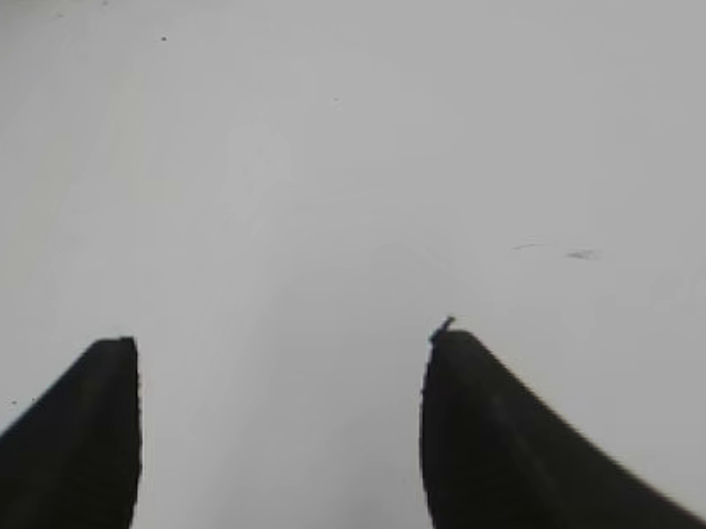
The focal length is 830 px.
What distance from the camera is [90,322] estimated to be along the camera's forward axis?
33.3 cm

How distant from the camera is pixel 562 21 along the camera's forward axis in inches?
18.13

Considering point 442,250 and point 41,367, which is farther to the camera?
point 442,250

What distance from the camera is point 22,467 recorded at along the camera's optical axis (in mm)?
82

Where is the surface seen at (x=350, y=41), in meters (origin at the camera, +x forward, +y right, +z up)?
(0.434, -0.001, 0.117)

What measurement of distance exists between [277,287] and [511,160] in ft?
0.441

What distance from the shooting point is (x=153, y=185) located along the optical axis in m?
0.372

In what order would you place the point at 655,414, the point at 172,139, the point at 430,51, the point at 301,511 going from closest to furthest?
the point at 301,511, the point at 655,414, the point at 172,139, the point at 430,51

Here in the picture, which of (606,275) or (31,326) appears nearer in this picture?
(31,326)

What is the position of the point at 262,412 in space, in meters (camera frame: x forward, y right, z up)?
(0.324, -0.035, -0.057)

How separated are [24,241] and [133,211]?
0.048m

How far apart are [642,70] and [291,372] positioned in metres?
0.255

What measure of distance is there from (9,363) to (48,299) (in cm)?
3.1

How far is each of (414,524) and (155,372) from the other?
114 mm

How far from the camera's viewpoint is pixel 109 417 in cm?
9.8

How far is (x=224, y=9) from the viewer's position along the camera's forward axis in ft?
1.430

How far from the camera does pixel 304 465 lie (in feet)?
1.034

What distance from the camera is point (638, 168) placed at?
0.412m

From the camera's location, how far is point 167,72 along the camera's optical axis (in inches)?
16.06

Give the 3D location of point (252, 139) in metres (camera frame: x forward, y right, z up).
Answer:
(0.392, -0.048, 0.060)

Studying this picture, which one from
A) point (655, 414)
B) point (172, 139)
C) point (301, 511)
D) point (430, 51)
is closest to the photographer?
point (301, 511)

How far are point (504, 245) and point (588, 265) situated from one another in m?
0.037

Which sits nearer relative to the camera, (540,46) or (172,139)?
(172,139)
